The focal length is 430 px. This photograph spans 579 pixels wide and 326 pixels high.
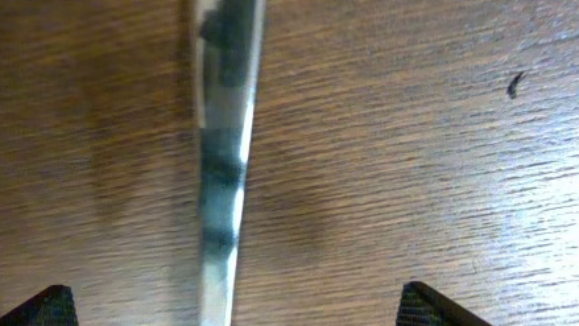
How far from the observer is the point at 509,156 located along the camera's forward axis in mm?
110

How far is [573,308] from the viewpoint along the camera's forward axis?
128mm

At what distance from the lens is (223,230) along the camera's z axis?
10.9 cm

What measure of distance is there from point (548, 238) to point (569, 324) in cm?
3.0

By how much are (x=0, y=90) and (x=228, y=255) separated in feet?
0.224

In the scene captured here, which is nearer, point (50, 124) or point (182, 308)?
point (50, 124)

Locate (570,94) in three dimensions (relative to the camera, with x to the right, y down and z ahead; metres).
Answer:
(0.065, -0.016, 0.106)

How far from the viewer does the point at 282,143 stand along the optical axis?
10.3 cm

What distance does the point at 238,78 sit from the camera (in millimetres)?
96

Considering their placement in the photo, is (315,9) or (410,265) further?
(410,265)

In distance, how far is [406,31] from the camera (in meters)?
0.097

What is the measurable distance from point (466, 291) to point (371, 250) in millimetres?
30

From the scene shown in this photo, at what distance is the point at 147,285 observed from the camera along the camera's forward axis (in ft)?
0.372

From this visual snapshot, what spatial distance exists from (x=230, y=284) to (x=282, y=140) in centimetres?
4.2

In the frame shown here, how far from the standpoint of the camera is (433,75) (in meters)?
0.101

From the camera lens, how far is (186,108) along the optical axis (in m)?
0.098

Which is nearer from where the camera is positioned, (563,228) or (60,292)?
(60,292)

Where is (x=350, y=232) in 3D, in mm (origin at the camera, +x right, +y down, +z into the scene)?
(15, 18, 113)

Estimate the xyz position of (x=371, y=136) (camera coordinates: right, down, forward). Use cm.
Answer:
(1.9, -0.6, 10.5)

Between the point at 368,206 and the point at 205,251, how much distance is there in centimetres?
4.4
